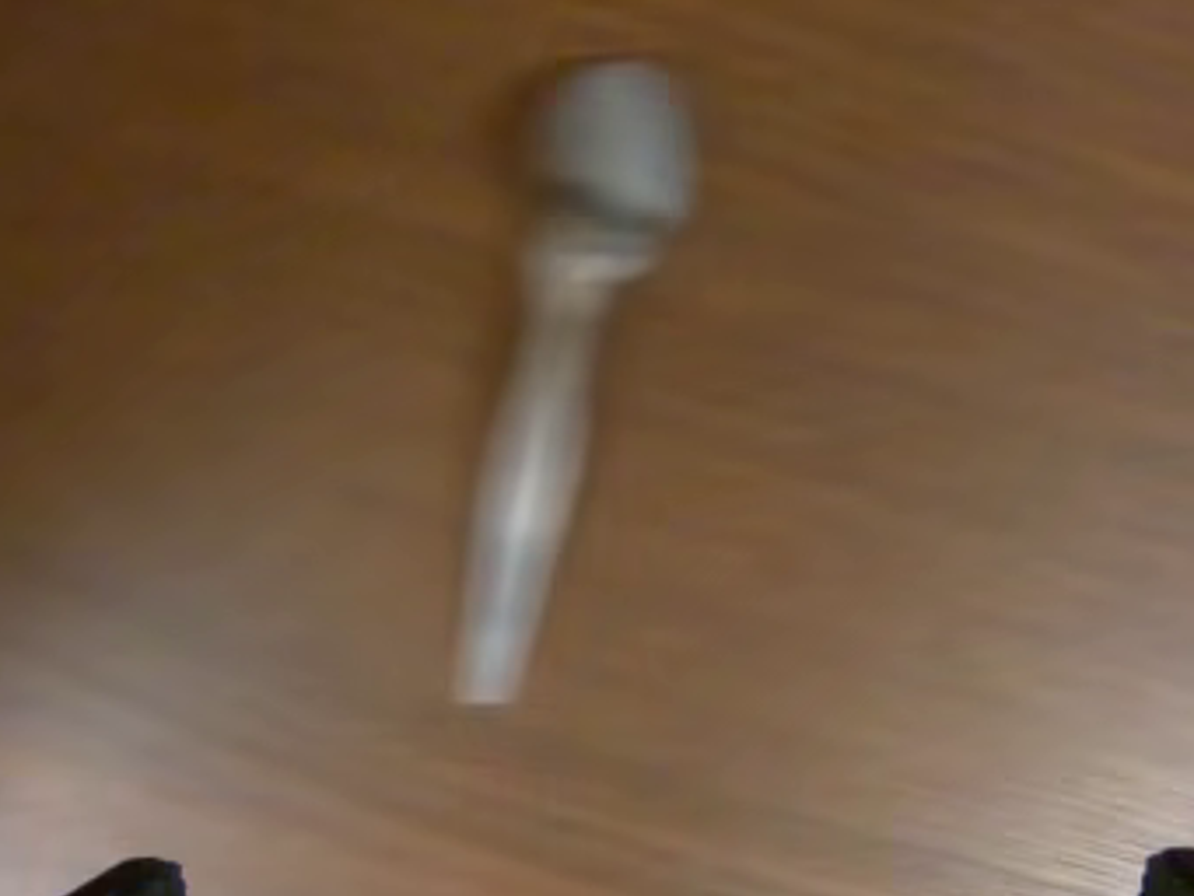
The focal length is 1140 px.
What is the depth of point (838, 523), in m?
0.24
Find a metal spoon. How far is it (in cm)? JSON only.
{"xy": [618, 127], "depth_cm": 21.7}
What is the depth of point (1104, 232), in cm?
21.9
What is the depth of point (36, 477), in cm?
24.8
